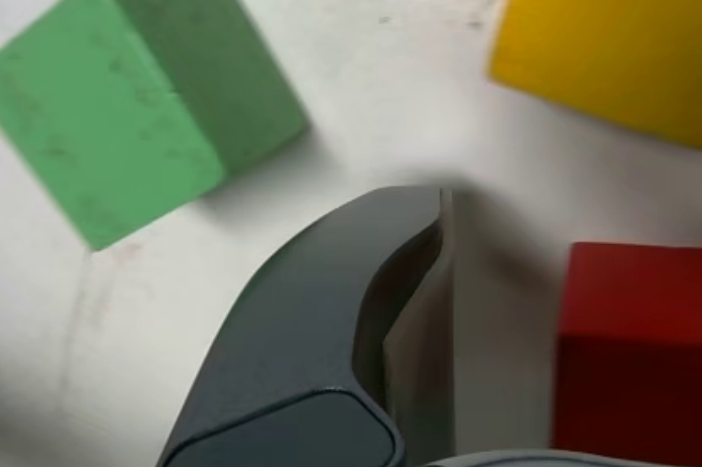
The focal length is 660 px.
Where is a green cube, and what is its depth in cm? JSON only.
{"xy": [146, 90], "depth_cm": 11.4}
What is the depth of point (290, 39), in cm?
14.7
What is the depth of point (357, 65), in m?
0.15
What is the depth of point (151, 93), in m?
0.11
